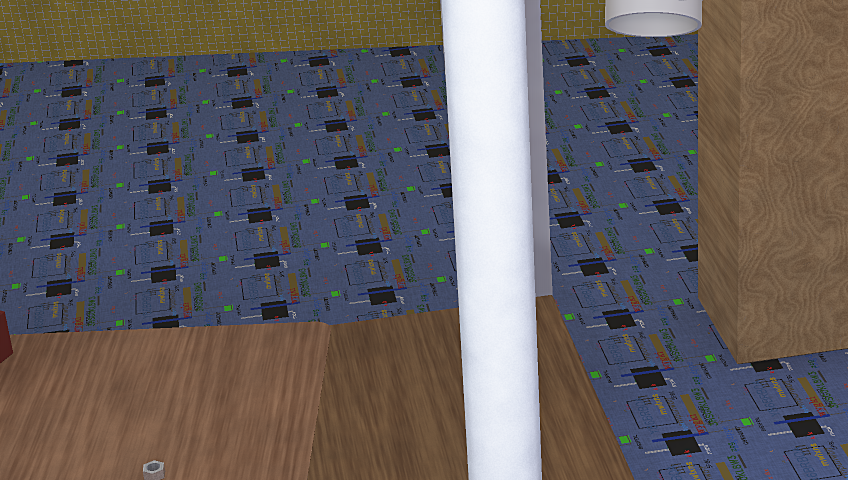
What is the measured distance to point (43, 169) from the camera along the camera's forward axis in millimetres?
3757

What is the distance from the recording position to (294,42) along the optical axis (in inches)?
167.26

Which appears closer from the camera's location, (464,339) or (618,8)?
(464,339)

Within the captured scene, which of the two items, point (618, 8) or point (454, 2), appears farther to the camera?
point (618, 8)

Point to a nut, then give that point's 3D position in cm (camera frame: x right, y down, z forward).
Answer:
[154, 470], at (-21.4, 18.3, 142.3)

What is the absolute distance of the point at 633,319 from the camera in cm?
304.0

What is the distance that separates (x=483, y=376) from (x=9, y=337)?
2.581 ft

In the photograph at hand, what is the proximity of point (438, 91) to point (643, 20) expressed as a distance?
2593 mm

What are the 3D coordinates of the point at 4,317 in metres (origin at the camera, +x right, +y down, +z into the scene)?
(-0.372, 0.069, 1.584)

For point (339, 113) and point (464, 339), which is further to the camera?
point (339, 113)

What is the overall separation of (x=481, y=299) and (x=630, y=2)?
495 millimetres

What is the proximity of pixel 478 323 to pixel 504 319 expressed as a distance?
0.014m

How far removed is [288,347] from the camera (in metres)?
1.580

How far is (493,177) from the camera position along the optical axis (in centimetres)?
86.8

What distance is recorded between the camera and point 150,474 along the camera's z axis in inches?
55.43

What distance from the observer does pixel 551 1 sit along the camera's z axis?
13.639 ft

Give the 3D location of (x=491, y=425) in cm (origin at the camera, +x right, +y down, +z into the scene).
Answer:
(3.5, 9.6, 92.9)

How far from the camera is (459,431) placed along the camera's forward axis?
1.445 m
